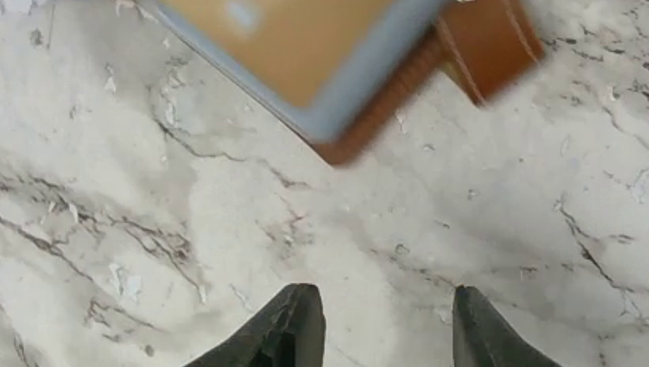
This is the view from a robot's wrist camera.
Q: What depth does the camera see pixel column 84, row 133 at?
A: 235 millimeters
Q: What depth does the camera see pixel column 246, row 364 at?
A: 97 millimeters
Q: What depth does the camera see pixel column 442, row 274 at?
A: 189 millimeters
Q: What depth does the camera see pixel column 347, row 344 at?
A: 209 millimeters
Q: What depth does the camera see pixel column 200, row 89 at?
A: 210 millimeters
